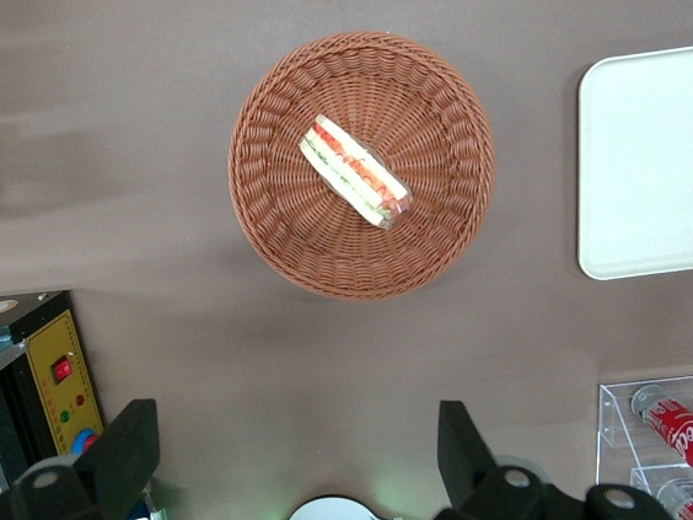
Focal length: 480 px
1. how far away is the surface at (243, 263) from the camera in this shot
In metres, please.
0.607 metres
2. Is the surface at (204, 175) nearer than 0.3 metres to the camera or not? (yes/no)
no
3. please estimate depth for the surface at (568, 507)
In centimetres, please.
10.3 centimetres
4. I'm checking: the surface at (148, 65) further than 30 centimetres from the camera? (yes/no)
yes
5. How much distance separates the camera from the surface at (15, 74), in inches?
21.3 inches
